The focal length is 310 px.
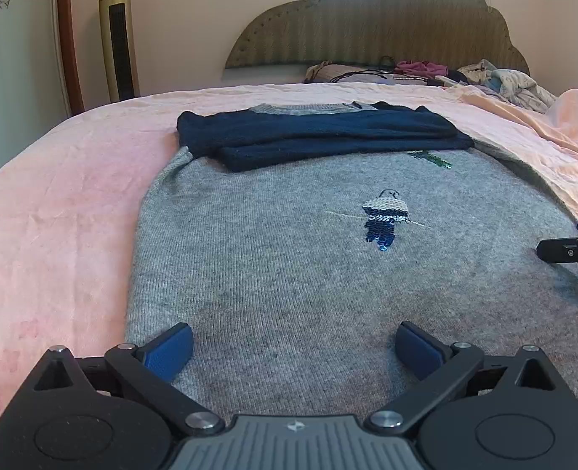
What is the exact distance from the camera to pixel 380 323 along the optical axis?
137 mm

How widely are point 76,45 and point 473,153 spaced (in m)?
1.663

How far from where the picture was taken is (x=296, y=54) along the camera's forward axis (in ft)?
4.328

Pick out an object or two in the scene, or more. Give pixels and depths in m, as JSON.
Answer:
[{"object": "grey knit sweater", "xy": [291, 266], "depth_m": 0.167}, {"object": "tall tower fan", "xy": [118, 38], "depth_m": 0.934}, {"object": "small sequin bird", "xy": [383, 219], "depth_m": 0.202}, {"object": "padded headboard", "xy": [375, 25], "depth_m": 1.286}]

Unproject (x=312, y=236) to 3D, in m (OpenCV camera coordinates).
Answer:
(0.014, 0.001, 0.187)

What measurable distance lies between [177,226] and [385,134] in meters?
0.248

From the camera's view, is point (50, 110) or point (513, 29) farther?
point (513, 29)

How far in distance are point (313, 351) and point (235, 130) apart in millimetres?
259

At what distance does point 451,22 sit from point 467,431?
197.6 cm

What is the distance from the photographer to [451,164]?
0.940 ft

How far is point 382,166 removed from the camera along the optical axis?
274mm

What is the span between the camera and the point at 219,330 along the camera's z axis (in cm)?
13.4

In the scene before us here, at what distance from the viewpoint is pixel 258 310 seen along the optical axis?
0.144 m

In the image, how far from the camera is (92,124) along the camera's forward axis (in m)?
0.484

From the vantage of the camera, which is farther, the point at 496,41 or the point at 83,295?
the point at 496,41

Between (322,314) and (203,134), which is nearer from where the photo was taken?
(322,314)

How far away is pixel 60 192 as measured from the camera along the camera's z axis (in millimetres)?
255

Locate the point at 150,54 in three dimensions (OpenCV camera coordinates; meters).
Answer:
(-0.639, -0.840, 1.180)
